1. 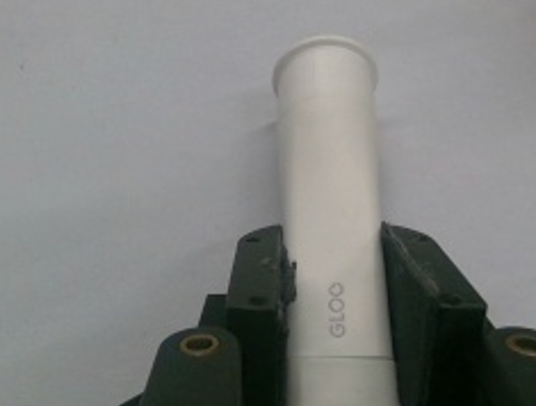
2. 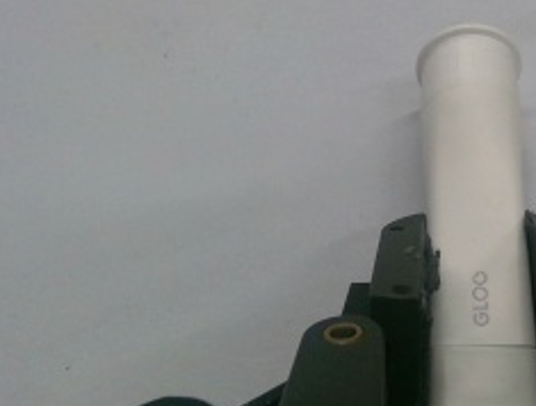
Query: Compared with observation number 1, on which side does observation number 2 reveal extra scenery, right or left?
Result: left
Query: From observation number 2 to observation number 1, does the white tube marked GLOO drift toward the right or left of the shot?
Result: left
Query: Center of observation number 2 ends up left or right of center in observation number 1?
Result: left
